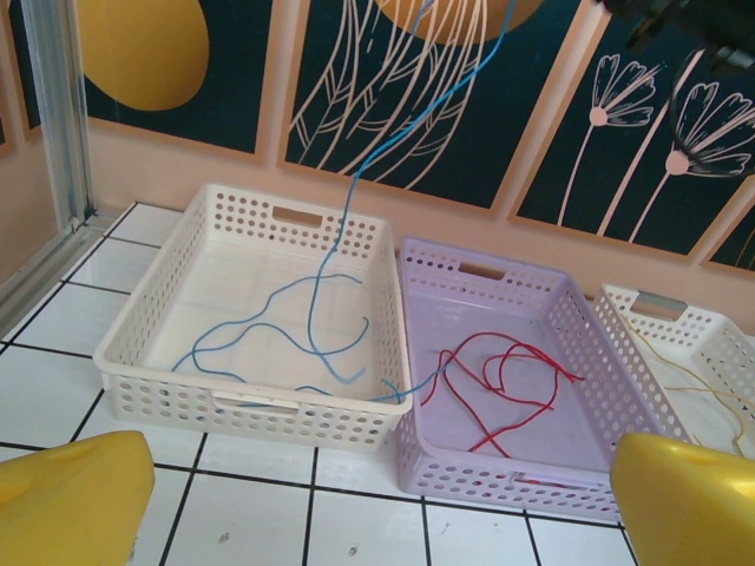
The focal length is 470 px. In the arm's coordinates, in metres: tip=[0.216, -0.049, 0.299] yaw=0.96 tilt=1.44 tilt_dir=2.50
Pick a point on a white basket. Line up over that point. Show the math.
White basket: at (254, 395)
Where the gripper would land: below the picture
Error right in the picture ~ -0.043 m
Error up in the picture ~ 0.194 m
Picture right, in the arm's axes = (cos(yaw), sin(yaw)) = (cos(0.96), sin(0.96)) = (0.574, 0.819)
Picture up, in the arm's axes = (-sin(yaw), cos(yaw)) = (-0.819, 0.574)
Move = error right * picture right + error up * picture up = -0.043 * (0.574, 0.819) + 0.194 * (-0.819, 0.574) = (-0.184, 0.076) m
Goal = tip + move = (0.216, -0.049) + (-0.184, 0.076) = (0.032, 0.027) m
Length of the move = sqrt((-0.184)**2 + 0.076**2) = 0.199 m
Lined up to begin with (within 0.02 m)? 0.199 >= 0.02, so no
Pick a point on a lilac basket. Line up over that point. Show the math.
Lilac basket: at (507, 478)
Where the gripper would land: below the picture
Error right in the picture ~ 0.177 m
Error up in the picture ~ 0.175 m
Picture right, in the arm's axes = (cos(yaw), sin(yaw)) = (cos(0.96), sin(0.96)) = (0.574, 0.819)
Picture up, in the arm's axes = (-sin(yaw), cos(yaw)) = (-0.819, 0.574)
Move = error right * picture right + error up * picture up = 0.177 * (0.574, 0.819) + 0.175 * (-0.819, 0.574) = (-0.042, 0.245) m
Goal = tip + move = (0.216, -0.049) + (-0.042, 0.245) = (0.174, 0.196) m
Length of the move = sqrt((-0.042)**2 + 0.245**2) = 0.249 m
Lined up to begin with (within 0.02 m)? 0.249 >= 0.02, so no
